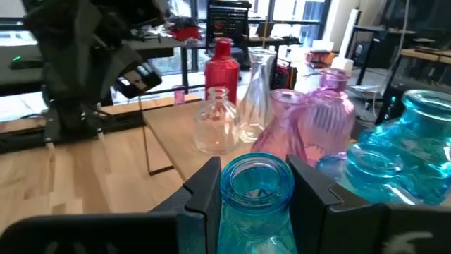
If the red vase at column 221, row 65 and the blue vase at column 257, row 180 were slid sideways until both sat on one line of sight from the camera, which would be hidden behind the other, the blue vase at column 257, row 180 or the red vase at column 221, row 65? the red vase
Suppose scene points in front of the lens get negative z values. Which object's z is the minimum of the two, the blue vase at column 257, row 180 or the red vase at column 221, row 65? the red vase
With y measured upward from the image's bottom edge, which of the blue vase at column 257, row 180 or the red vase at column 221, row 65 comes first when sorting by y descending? the red vase
